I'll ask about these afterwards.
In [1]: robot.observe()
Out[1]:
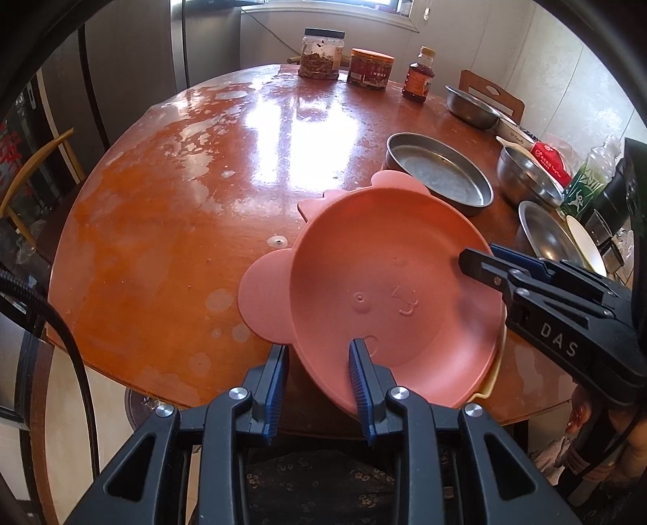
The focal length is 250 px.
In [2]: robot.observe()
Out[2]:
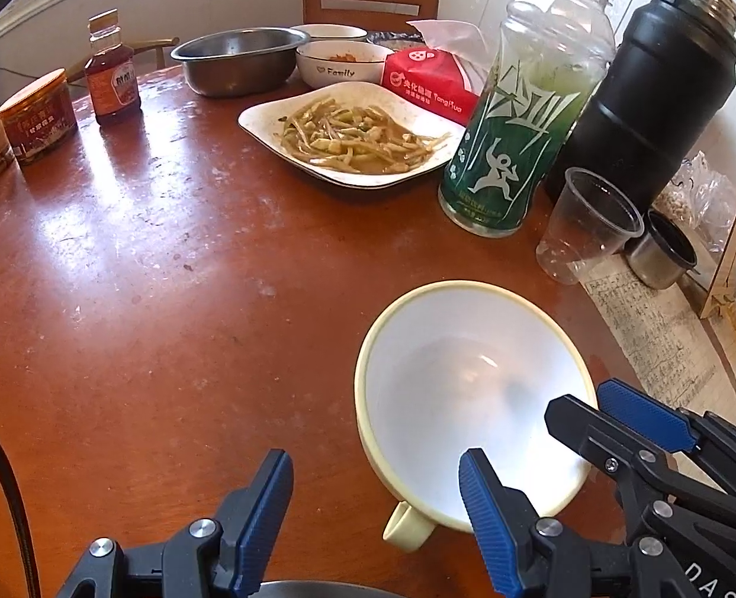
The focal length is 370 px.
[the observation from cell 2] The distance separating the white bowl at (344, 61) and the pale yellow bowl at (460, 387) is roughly 0.33 metres.
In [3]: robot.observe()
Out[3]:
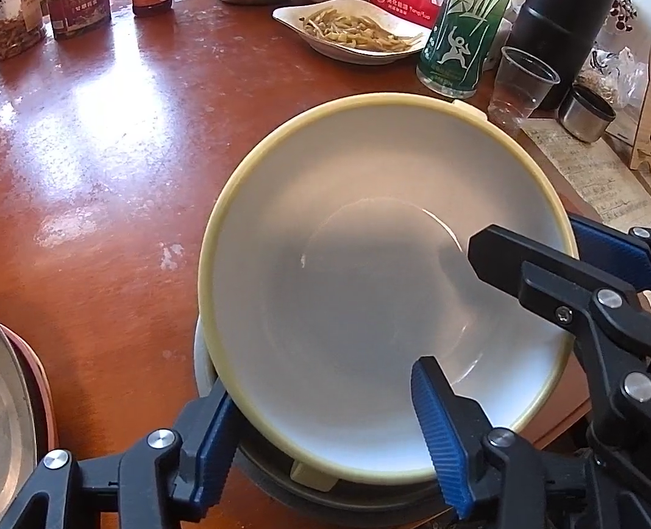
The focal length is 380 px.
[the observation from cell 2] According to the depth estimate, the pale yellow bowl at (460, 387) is 0.18 metres from the camera.
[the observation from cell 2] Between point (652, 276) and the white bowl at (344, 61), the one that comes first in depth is point (652, 276).
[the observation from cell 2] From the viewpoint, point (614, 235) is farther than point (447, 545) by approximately 0.06 metres.
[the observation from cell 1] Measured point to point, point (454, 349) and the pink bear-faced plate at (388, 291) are 0.06 metres apart.
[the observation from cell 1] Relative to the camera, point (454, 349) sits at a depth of 0.13 metres.
